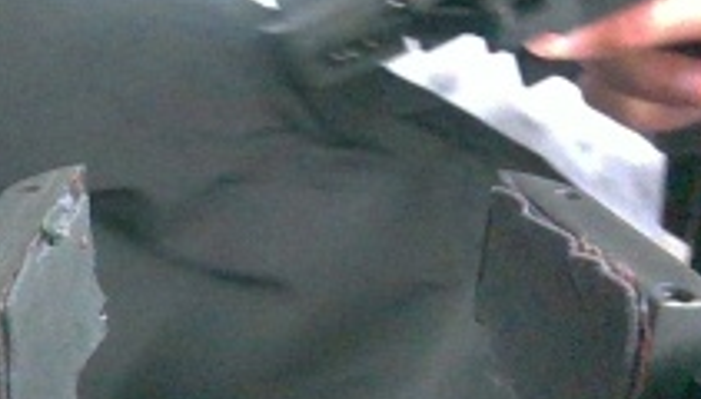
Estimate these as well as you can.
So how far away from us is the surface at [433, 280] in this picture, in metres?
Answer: 0.242 metres
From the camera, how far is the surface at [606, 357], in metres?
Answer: 0.080 metres
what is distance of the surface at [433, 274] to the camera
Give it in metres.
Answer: 0.243 metres
